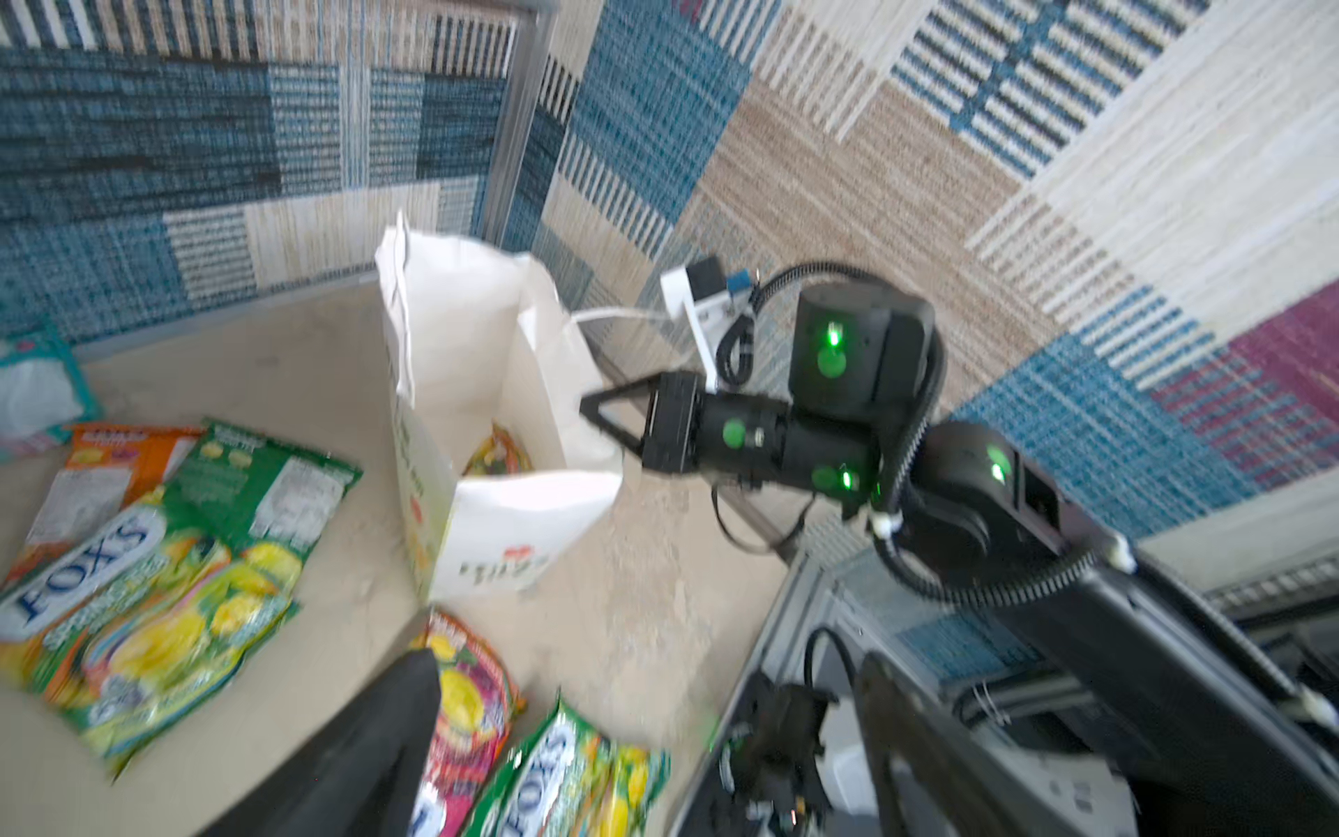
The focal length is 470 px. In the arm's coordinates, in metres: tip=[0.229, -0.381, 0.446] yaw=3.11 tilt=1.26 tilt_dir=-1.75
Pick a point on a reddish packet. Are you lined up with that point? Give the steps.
Reddish packet: pixel (481, 699)
Going straight down, the gripper lands at: (424, 826)
Offset right in the picture ≈ 0.020 m
Offset up in the picture ≈ 0.081 m
Picture right, in the arm's axes = (cos(yaw), sin(yaw)) = (cos(3.11), sin(3.11)) = (-1.000, 0.032)
Picture up, in the arm's axes = (-sin(yaw), cos(yaw)) = (-0.032, -1.000)
Move = offset right × picture right + offset up × picture up = 0.020 × (-1.000, 0.032) + 0.081 × (-0.032, -1.000) = (-0.023, -0.080) m
Goal = tip + move = (0.229, -0.381) + (-0.023, -0.080) = (0.206, -0.461) m
Distance to move = √((-0.023)² + (-0.080)²) = 0.083 m
Lined up (within 0.02 m)? 0.083 ≥ 0.02, so no
